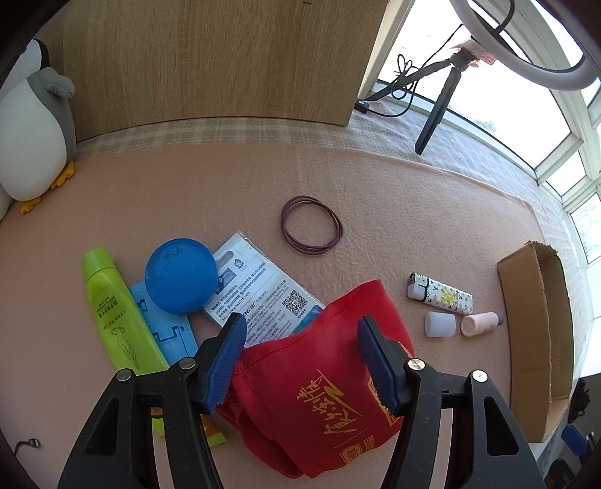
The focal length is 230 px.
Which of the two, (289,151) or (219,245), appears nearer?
(219,245)

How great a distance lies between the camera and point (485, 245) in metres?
0.239

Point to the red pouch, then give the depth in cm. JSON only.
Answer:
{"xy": [323, 395], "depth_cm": 9.4}

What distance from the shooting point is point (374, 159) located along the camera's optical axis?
244mm

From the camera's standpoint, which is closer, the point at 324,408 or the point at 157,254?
the point at 324,408

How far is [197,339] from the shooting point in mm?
136

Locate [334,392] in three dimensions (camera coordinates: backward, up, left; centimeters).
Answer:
(-9.5, -6.4, -1.5)

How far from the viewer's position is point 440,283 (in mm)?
183

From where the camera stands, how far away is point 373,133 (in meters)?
0.276

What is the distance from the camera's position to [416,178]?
0.252 metres

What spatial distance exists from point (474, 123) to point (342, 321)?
657 mm

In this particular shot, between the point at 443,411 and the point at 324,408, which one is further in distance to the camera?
the point at 443,411

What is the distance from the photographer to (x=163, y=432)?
0.096 m

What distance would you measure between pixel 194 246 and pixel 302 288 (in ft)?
0.257

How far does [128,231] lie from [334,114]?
0.261m

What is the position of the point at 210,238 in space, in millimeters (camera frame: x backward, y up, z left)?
(-166, 14, 70)

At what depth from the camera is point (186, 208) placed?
172 mm

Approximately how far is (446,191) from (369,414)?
0.935 ft
